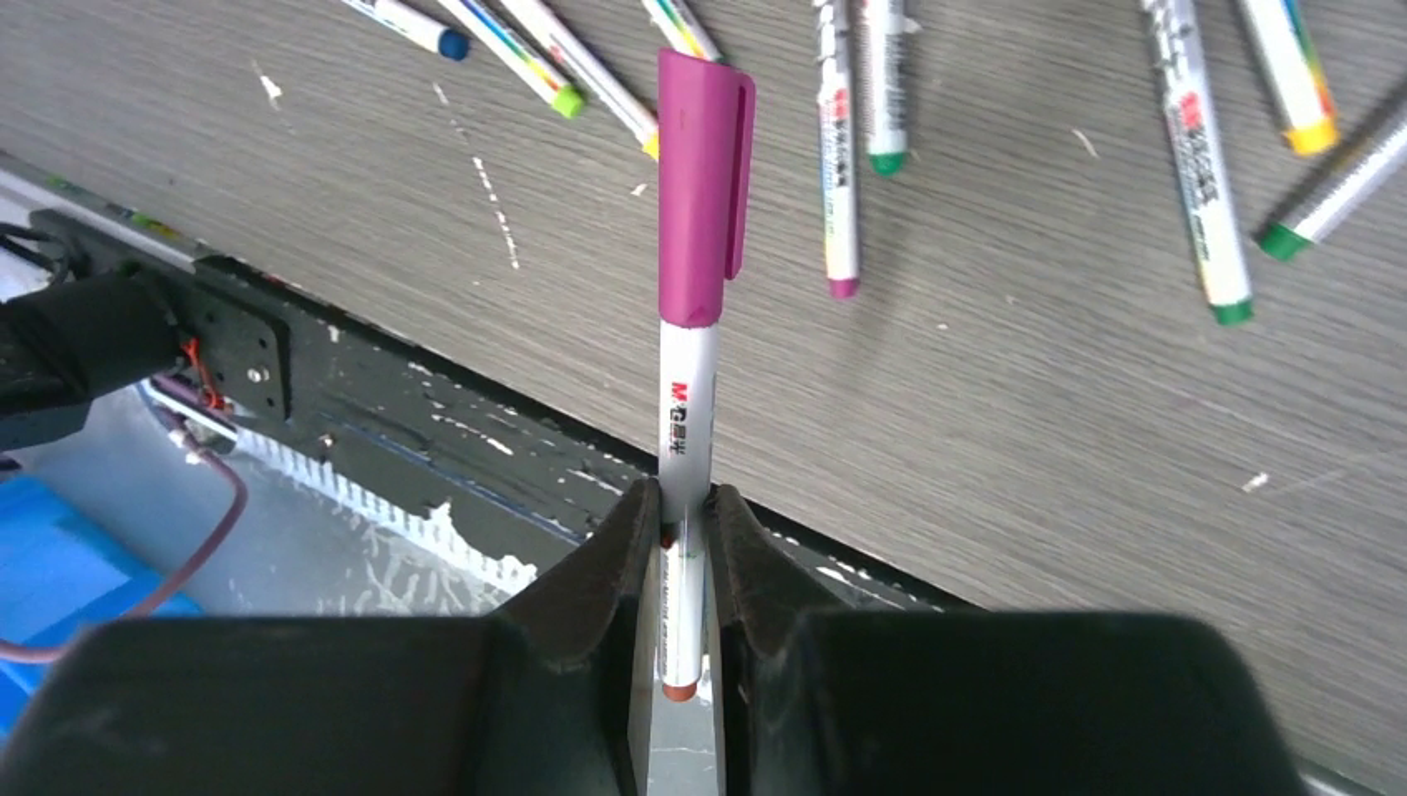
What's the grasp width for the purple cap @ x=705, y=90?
Around 1.3 centimetres across.
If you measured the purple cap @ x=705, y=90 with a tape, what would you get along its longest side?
Somewhere around 3.9 centimetres.
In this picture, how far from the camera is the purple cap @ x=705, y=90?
That's 9.8 centimetres.
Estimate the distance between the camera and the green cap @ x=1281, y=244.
19.5 centimetres.
